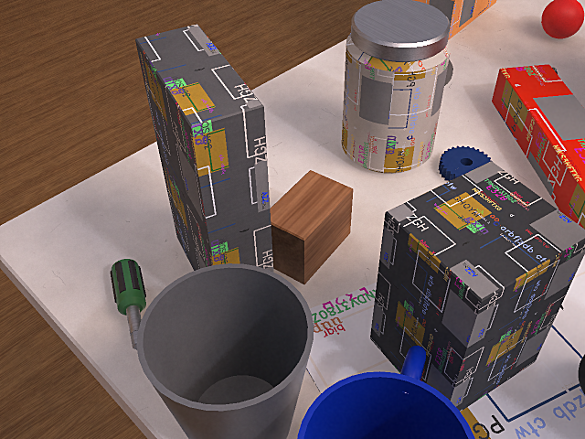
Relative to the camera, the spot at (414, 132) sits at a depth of fifty centimetres.
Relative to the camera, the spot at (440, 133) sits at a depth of fifty-seven centimetres.
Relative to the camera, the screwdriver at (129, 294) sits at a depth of forty-two centimetres.
